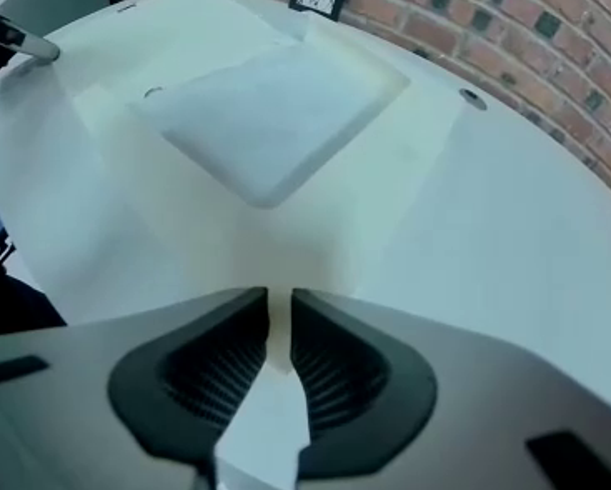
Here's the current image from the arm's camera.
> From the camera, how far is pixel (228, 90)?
23.3 cm
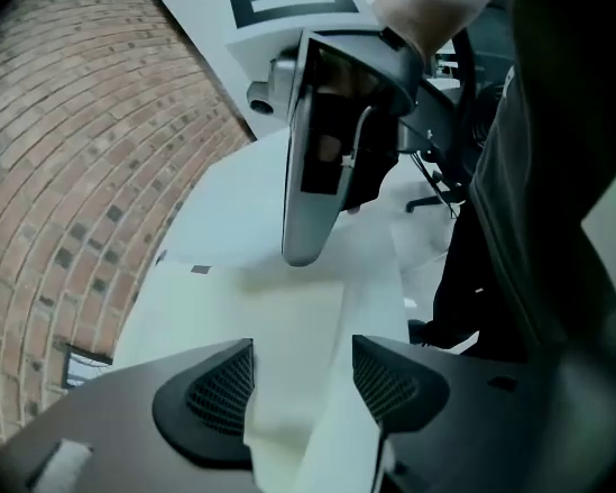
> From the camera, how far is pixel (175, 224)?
46.0 cm
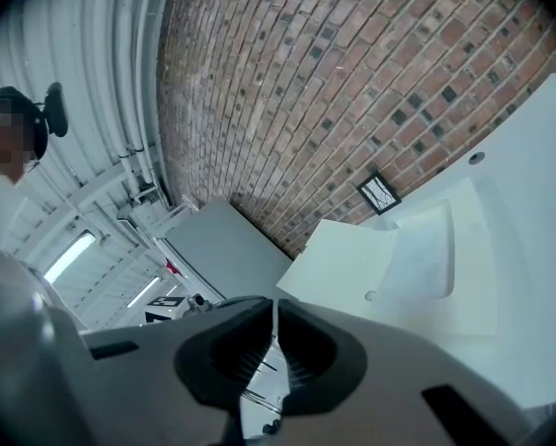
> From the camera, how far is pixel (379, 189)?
52.1 cm
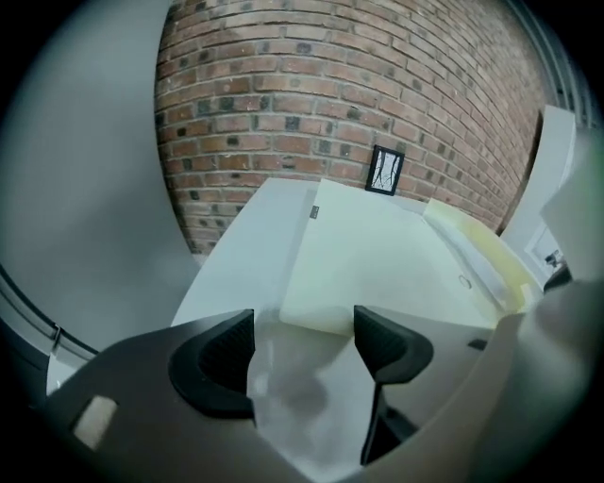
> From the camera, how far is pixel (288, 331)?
10.4 cm
